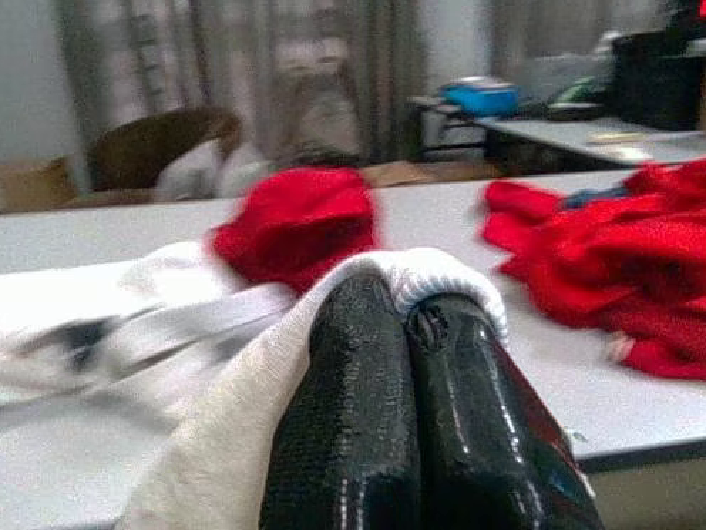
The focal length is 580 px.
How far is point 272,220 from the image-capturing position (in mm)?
419

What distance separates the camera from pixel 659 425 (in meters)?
0.377

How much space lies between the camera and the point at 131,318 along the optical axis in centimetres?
41.8

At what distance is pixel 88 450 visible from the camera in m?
0.370

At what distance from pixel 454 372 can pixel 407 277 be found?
25 millimetres

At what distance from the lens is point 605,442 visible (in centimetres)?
36.2

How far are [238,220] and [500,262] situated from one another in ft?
1.099

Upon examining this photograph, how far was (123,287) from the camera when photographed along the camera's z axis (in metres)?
0.460

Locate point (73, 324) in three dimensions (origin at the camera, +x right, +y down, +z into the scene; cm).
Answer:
(-20.6, 4.4, 42.9)

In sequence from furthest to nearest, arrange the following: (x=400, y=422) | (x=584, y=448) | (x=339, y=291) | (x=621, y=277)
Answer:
(x=621, y=277), (x=584, y=448), (x=339, y=291), (x=400, y=422)

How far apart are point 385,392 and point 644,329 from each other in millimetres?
445

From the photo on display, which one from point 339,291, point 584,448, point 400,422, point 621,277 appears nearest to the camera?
point 400,422

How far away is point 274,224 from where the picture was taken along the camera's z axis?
16.38 inches

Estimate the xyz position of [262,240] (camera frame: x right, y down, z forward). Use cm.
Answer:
(-6.5, -1.8, 42.1)

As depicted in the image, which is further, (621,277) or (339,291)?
(621,277)

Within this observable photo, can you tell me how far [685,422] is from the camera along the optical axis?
0.377 m

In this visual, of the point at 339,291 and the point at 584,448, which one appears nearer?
the point at 339,291

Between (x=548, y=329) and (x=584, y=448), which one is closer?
(x=584, y=448)

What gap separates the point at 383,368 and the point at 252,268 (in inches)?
14.93

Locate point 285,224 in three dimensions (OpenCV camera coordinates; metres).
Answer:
(-0.048, -0.029, 0.416)

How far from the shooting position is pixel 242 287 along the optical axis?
44.3cm

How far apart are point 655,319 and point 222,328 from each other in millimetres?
327

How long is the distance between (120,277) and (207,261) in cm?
7.9
